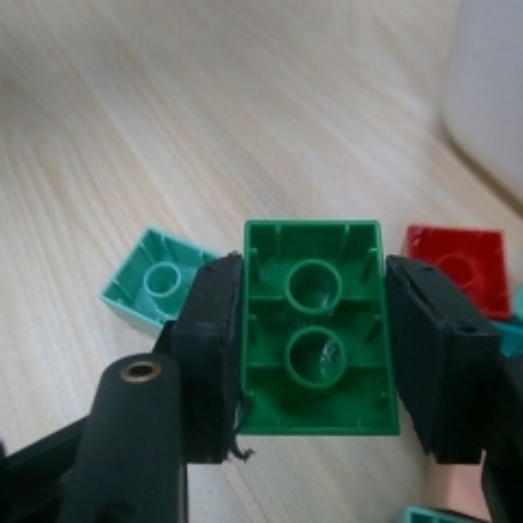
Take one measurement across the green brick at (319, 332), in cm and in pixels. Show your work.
Real size ≈ 4.7 cm
Edges: (319, 223), (319, 434)
Apparent size = 434 - 223 = 211 px
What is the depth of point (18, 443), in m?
0.16
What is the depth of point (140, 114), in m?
0.23
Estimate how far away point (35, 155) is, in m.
0.23
